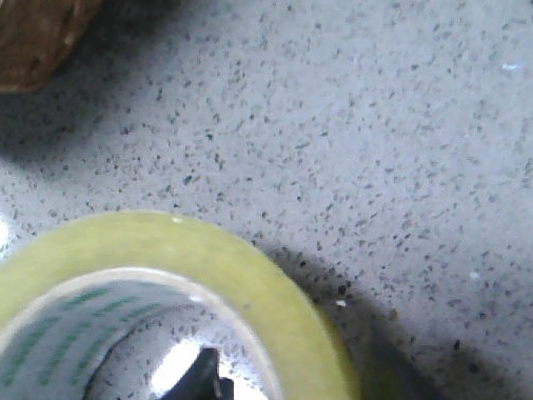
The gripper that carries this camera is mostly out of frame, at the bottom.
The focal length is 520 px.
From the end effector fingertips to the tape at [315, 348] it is 0.9 cm.
